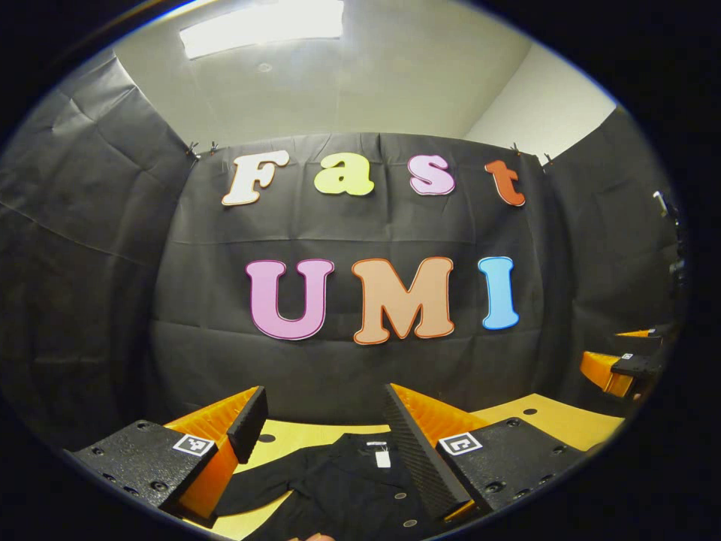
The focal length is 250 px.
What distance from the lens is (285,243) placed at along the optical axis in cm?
78.4

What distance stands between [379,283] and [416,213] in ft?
1.055

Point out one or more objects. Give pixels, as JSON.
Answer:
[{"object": "shirt", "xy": [342, 488]}, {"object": "counter", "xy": [552, 421]}]

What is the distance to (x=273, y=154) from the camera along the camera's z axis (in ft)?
3.062

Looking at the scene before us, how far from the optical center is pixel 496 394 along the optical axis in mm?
695

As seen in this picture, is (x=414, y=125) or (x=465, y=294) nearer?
(x=465, y=294)

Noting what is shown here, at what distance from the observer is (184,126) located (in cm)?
152.0

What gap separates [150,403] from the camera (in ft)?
1.591

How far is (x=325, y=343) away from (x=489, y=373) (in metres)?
0.613

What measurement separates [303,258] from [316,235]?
0.100 metres

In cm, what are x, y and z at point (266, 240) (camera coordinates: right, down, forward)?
(-32.8, -12.4, 79.0)

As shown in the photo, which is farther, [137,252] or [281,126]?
[281,126]

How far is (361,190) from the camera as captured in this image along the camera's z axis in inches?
33.33

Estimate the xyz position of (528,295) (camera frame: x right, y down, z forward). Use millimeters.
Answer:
(677, 108, 773)

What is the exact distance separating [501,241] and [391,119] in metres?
1.780

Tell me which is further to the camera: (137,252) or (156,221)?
(156,221)

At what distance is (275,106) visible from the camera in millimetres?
1558

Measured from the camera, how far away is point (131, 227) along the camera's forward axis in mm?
536
